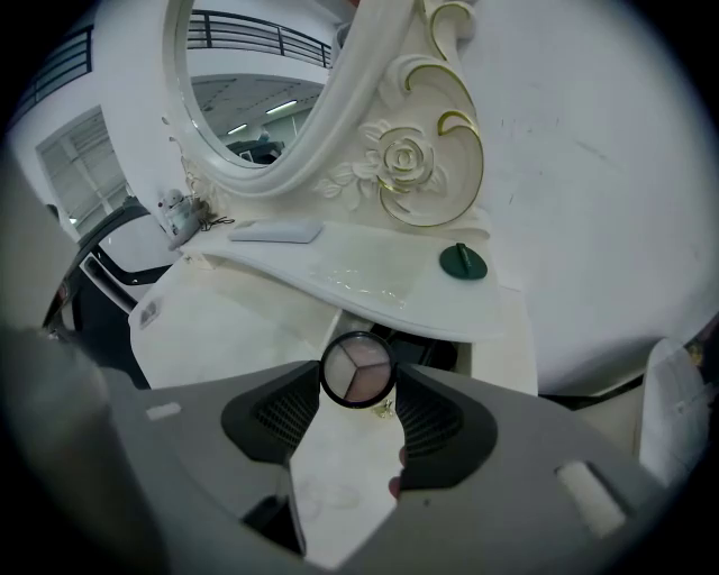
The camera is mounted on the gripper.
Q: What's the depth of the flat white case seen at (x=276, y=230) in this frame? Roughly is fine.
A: approx. 24 cm
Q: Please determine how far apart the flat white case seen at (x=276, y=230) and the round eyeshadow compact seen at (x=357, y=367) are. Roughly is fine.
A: approx. 23 cm
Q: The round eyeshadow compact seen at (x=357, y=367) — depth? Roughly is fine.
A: approx. 9 cm
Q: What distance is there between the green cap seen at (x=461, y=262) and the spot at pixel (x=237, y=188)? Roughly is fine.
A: approx. 40 cm
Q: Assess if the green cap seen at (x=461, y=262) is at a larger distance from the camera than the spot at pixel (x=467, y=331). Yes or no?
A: yes
